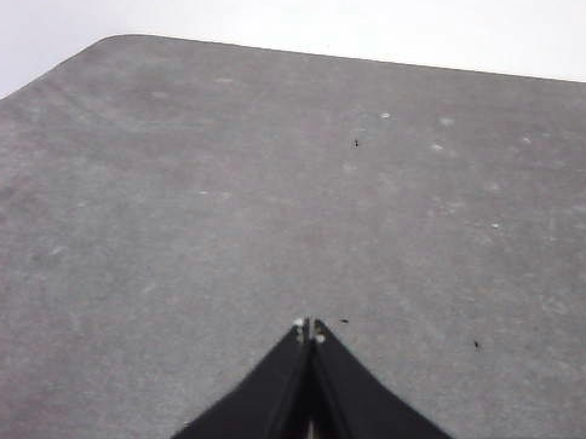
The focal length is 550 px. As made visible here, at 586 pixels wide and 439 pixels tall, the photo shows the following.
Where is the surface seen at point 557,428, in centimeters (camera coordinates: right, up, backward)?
(12.3, -9.8, -25.2)

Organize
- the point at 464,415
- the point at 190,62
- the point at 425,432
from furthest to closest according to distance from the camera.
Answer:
the point at 190,62, the point at 464,415, the point at 425,432

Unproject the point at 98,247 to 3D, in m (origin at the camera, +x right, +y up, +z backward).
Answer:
(-0.122, -0.018, -0.350)

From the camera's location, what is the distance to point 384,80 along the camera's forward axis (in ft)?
2.210

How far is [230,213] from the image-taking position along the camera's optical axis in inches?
15.50

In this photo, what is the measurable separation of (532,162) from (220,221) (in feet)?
0.984

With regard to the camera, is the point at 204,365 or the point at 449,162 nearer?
the point at 204,365

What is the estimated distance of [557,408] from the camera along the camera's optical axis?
262 millimetres

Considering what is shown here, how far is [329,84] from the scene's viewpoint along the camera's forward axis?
650mm

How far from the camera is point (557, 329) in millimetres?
310

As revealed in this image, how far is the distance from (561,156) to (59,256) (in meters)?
0.442

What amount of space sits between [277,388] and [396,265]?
26.7 centimetres

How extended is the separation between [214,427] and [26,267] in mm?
285

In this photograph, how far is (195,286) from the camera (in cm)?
32.3

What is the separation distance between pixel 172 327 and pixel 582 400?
8.31 inches

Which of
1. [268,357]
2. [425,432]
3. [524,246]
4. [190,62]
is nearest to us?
[425,432]

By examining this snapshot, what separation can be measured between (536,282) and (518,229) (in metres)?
0.065

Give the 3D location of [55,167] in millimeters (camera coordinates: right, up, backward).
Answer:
(-184, 40, -434)

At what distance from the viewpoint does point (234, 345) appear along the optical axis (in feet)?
0.935

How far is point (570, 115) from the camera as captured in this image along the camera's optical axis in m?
0.614

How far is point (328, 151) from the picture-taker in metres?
0.492

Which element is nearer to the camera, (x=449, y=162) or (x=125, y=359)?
(x=125, y=359)

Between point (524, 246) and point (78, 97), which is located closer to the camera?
point (524, 246)
